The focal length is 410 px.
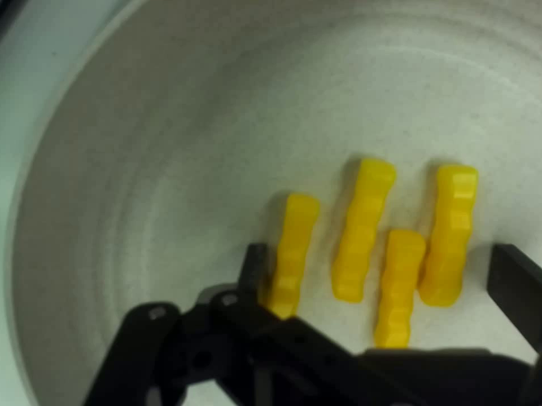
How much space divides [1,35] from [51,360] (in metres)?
0.116

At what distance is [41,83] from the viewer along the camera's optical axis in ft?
0.518

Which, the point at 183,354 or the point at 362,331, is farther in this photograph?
the point at 362,331

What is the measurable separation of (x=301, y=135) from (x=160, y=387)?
0.093 m

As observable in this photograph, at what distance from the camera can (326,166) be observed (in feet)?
0.498

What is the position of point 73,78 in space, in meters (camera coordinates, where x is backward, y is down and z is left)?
(-0.121, -0.036, 0.056)

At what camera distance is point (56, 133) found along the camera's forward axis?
0.429 feet

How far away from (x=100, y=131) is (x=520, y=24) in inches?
5.73

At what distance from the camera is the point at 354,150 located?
15.0 cm

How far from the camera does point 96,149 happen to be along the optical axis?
0.140 m

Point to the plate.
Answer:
(204, 113)

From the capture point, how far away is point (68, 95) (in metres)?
0.124

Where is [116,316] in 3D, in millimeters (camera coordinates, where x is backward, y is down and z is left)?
(-168, 45, 61)

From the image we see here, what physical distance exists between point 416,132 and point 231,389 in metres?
0.104

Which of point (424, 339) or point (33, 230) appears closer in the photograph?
point (33, 230)

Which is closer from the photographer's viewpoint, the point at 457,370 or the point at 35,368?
the point at 457,370

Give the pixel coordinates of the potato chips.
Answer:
(363, 225)

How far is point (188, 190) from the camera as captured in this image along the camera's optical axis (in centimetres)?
15.6

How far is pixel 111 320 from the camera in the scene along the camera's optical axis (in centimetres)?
16.7
